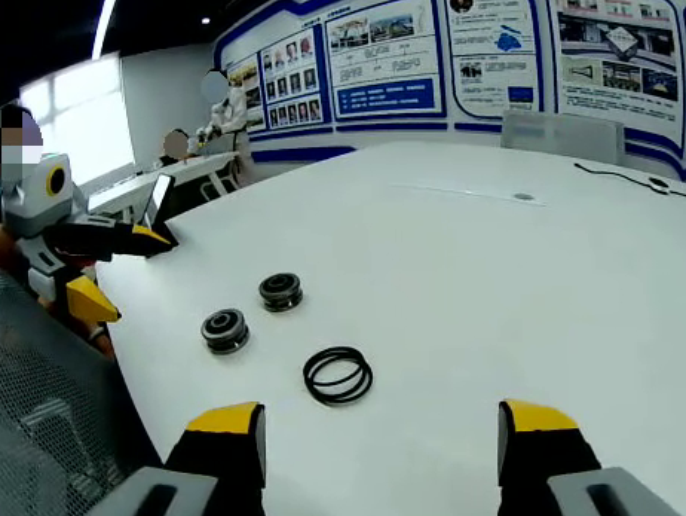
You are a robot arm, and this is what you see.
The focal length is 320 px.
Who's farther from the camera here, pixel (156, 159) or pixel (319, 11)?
Pixel (156, 159).
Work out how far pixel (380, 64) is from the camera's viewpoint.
Around 2.28 m.
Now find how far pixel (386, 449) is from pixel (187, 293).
Around 0.30 m.
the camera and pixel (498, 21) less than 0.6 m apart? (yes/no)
No.
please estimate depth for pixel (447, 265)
Around 0.33 m.
